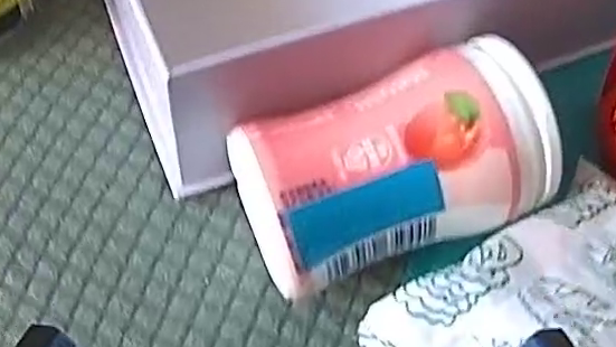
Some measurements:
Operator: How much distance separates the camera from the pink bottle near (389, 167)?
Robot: around 16.7 centimeters
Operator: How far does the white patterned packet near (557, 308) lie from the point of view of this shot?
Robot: around 15.1 centimeters
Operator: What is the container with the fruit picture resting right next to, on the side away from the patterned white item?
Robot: A pale lavender-grey box
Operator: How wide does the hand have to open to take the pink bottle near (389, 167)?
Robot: around 4.5 centimeters
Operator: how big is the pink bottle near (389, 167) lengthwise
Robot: around 8.3 centimeters
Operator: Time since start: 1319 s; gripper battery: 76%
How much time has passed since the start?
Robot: 1319 s
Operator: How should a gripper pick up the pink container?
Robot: Grip gently around its narrower middle
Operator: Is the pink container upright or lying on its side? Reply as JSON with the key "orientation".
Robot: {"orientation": "lying on its side"}
